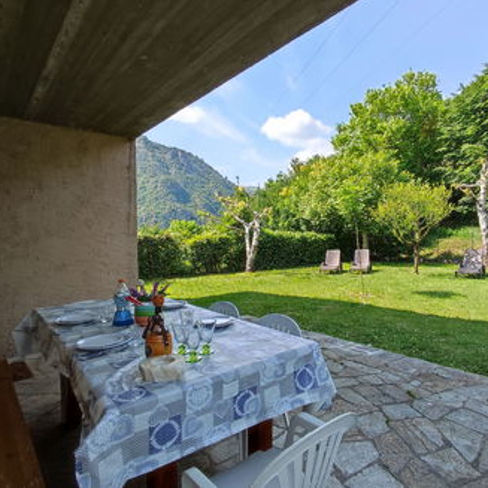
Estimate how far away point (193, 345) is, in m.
1.41
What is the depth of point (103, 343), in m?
1.53
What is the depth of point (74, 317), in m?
1.99
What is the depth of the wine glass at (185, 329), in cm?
145.1
